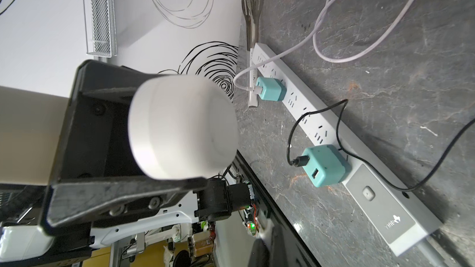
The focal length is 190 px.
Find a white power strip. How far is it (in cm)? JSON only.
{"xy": [403, 220], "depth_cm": 19.1}
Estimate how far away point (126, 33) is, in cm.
56.6
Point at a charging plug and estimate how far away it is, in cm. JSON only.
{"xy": [326, 167], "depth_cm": 23.8}
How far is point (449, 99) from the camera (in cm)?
18.6
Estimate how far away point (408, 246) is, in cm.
18.4
